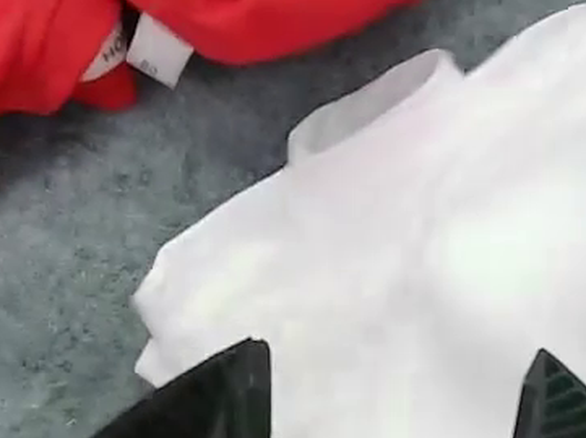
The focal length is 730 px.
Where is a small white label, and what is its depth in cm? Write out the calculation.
Location: (158, 52)
Edges: (134, 37), (183, 65)
Apparent size = √((183 - 134)² + (65 - 37)²) = 56 px
Real size ≈ 1.4 cm
Distance from the camera = focal length × real size / apparent size = 730 × 1.4 / 56 = 18.2 cm
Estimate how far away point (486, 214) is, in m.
0.198
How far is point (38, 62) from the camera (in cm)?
16.8
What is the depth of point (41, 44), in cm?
16.5
